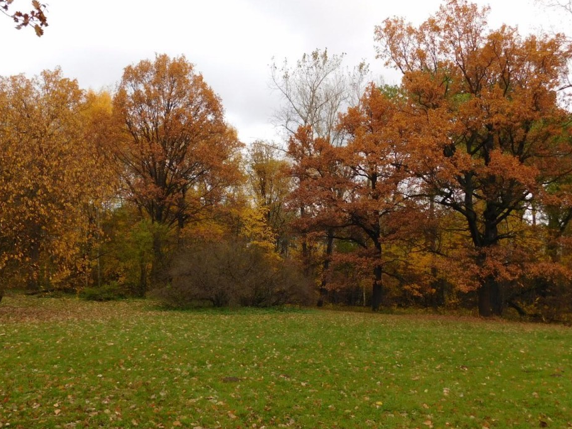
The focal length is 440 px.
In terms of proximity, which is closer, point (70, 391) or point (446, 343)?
point (70, 391)

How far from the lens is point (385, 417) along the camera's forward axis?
23.9 ft

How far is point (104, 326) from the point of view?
14296 mm

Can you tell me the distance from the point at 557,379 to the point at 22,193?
17.4 metres

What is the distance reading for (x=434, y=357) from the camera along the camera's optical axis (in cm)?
1144

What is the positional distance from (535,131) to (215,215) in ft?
64.3

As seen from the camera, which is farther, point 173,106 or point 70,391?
point 173,106

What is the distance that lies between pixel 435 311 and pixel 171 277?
52.3ft

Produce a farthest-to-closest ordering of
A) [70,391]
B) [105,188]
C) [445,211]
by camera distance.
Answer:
[445,211] > [105,188] > [70,391]

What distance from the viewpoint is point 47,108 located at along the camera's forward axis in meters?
23.0

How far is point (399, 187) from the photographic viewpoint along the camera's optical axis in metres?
23.5

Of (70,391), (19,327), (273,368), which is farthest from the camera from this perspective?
(19,327)

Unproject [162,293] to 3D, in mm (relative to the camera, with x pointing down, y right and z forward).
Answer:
(3802, -6014, 21587)

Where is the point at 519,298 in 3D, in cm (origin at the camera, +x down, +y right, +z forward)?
(515, 1444, 2755)

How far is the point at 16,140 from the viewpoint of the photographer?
1643cm

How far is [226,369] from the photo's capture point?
9.79 m

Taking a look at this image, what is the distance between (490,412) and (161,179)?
25016 mm

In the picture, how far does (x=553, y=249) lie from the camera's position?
80.9 feet

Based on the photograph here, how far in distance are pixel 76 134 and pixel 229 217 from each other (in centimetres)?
1158

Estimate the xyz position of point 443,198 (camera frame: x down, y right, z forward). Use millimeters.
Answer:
(-819, 7862, 21929)

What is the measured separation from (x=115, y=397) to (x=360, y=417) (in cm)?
404

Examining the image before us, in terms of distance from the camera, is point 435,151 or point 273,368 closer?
point 273,368

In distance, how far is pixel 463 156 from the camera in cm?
1862
